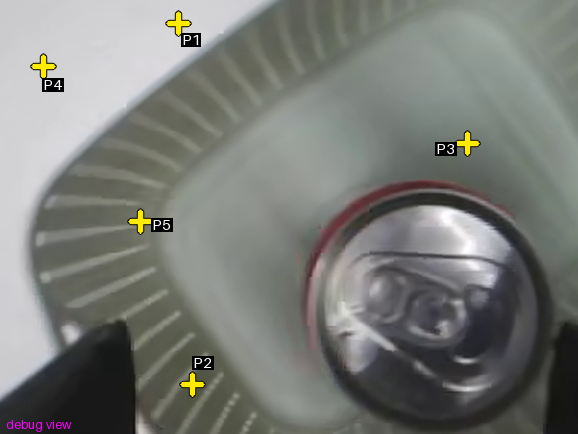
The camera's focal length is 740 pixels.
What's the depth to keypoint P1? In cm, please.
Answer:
Depth: 30.3cm.
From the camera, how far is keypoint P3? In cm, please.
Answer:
Depth: 30.4cm.
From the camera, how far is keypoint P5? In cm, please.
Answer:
About 29.4cm.
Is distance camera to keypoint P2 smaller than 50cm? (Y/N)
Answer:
Y
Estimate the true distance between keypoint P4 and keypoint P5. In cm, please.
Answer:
7.4cm or so.
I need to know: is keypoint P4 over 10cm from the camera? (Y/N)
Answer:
Y
